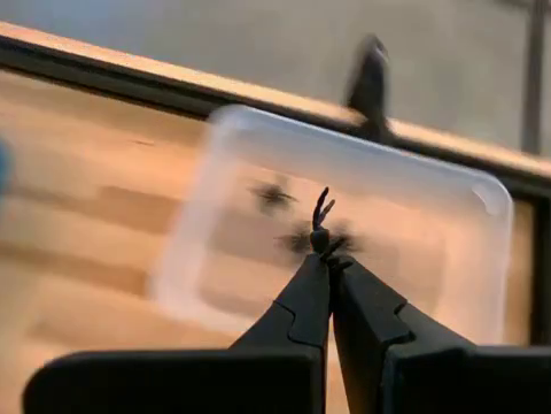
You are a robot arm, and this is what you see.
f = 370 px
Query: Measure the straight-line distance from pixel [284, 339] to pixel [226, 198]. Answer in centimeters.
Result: 22.5 cm
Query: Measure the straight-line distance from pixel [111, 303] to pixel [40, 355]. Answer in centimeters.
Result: 5.2 cm
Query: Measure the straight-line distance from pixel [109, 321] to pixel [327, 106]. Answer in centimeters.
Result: 22.3 cm
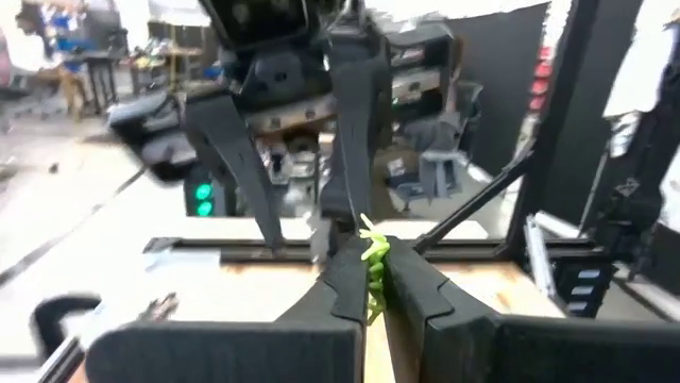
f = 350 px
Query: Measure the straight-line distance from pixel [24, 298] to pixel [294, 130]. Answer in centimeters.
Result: 230.3 cm
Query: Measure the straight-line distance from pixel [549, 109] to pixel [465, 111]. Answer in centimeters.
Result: 170.0 cm
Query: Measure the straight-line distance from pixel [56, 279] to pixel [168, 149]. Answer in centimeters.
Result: 233.4 cm
